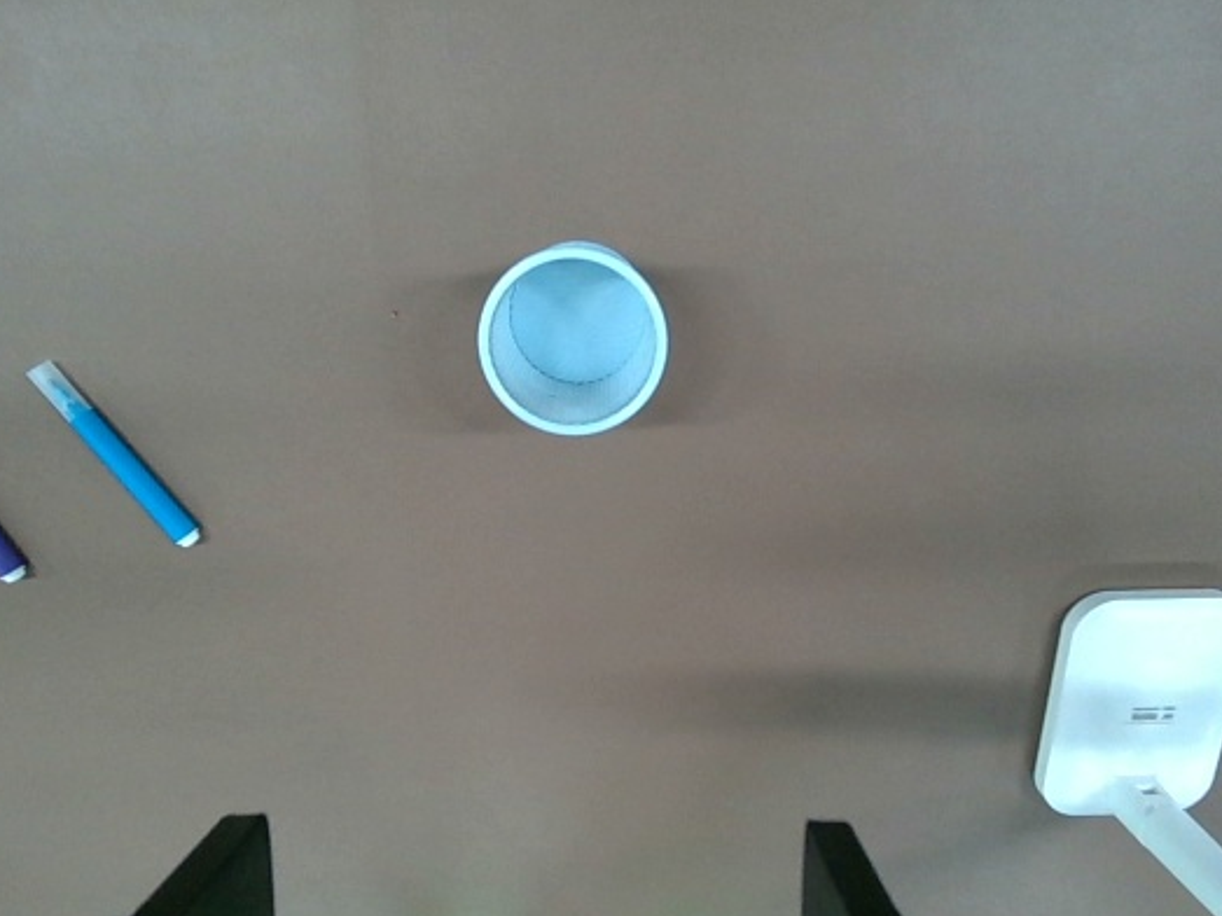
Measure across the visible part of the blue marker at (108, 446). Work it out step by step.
True span: about 13.6 cm
Edge pixels: (37, 366), (195, 544)
Apparent span = sqrt((195 - 37)^2 + (544 - 366)^2) = 238 px
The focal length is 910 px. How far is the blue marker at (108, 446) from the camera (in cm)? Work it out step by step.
Depth = focal length * true span / apparent span = 910 * 13.6 / 238 = 52.0 cm
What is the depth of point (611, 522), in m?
0.566
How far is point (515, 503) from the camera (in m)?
0.561
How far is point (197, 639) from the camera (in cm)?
59.1
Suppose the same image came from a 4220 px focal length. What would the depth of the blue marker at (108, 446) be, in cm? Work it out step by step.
Depth = focal length * true span / apparent span = 4220 * 13.6 / 238 = 241.1 cm
